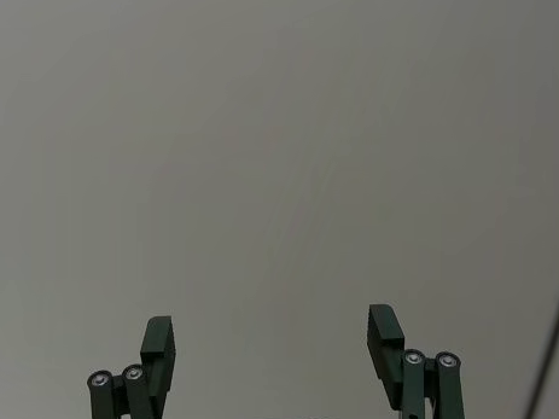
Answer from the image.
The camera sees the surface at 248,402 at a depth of 280 mm.
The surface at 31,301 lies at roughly 298 mm from the camera.
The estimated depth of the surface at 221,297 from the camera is 270 mm.
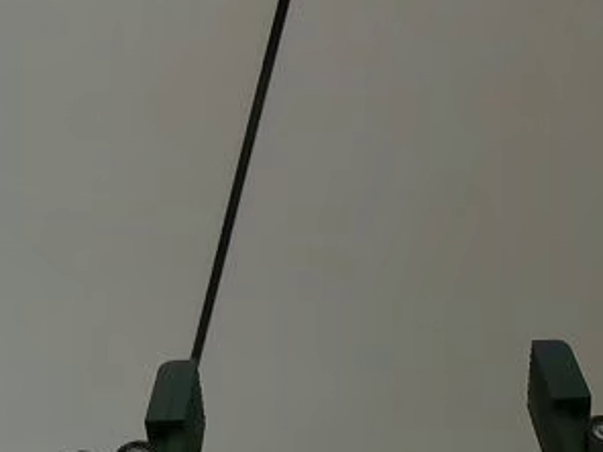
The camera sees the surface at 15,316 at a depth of 334 mm.
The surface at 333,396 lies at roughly 350 mm from the camera.
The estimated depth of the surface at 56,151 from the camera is 305 mm.
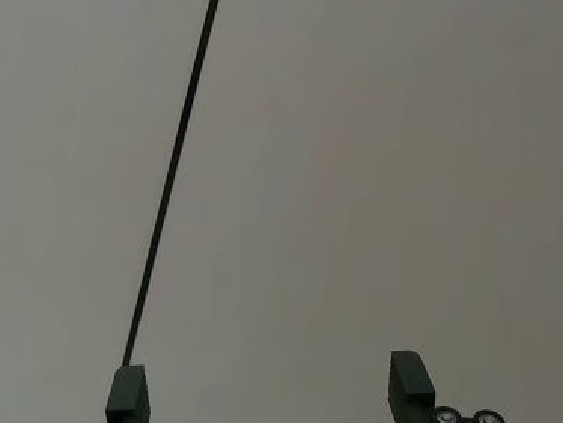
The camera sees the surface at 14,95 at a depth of 261 mm.
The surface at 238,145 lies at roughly 279 mm from the camera.
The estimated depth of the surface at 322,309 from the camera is 312 mm.
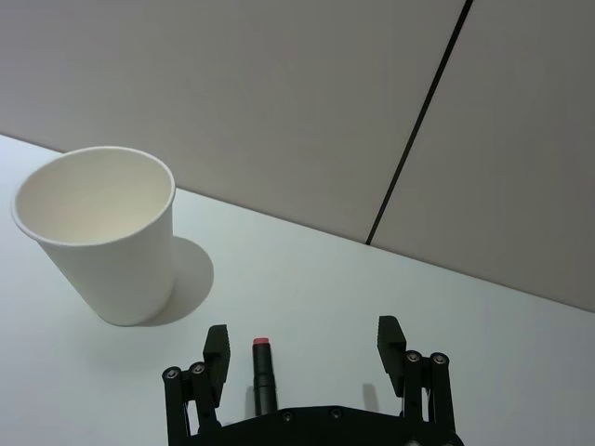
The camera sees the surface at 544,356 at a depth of 298 mm.
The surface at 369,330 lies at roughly 291 mm from the camera.
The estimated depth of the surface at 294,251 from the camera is 340 mm.
